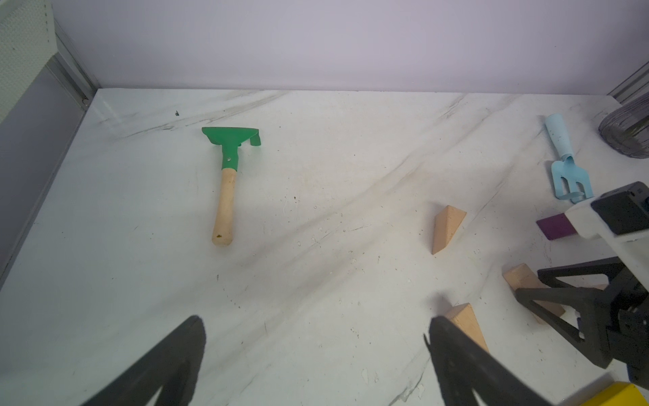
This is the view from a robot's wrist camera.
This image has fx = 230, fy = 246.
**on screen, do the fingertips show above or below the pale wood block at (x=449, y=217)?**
In the photo, the fingertips are below the pale wood block at (x=449, y=217).

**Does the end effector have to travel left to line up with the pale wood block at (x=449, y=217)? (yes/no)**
no

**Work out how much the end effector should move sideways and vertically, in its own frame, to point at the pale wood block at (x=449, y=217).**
It's 16.6 centimeters to the right and 6.1 centimeters down in the gripper's frame.

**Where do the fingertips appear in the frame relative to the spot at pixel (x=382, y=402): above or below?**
The fingertips appear above the spot at pixel (x=382, y=402) in the frame.

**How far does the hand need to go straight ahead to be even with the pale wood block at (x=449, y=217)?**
18.6 centimeters or so.

